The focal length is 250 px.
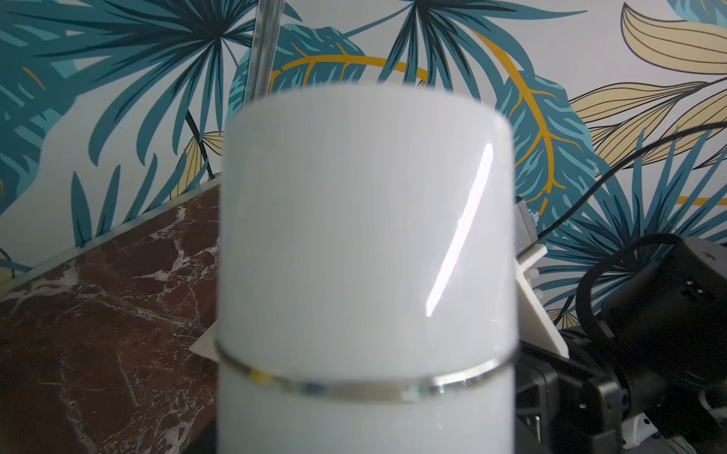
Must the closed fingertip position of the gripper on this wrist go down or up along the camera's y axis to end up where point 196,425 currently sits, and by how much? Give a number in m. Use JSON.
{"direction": "down", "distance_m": 0.162}

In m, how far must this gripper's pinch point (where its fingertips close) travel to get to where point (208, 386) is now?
0.327

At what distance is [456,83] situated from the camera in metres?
0.487

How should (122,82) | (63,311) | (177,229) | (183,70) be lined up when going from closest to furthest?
(63,311)
(122,82)
(183,70)
(177,229)

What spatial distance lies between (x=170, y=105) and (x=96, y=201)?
176 millimetres

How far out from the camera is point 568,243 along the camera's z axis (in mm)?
584

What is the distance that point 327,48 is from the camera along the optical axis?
517 millimetres

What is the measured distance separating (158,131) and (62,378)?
337 millimetres

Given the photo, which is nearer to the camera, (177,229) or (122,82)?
(122,82)

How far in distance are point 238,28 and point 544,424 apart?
0.643 m

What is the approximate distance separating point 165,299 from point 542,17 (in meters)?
0.713

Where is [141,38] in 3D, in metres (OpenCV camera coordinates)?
(-0.293, -0.233, 0.336)

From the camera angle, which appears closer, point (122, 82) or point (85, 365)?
point (85, 365)

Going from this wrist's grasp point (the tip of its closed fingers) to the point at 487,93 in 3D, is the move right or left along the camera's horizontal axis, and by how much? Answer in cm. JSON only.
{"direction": "right", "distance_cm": 23.7}

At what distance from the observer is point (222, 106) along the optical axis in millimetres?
532

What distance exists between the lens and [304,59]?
0.538m

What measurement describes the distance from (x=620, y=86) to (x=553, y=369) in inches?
21.55

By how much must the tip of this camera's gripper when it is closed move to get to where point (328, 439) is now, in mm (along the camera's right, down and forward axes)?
(-8, -7, -40)

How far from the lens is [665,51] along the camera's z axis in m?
0.400

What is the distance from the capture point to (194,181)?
557 mm

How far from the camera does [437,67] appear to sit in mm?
483

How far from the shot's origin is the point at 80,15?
274 mm

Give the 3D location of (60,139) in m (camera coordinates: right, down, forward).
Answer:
(-0.364, -0.098, 0.306)

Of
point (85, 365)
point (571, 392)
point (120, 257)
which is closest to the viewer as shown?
point (571, 392)

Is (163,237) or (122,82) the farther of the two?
(163,237)

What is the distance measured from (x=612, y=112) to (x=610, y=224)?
0.226 meters

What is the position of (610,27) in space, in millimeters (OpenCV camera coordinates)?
(391, -295, 401)
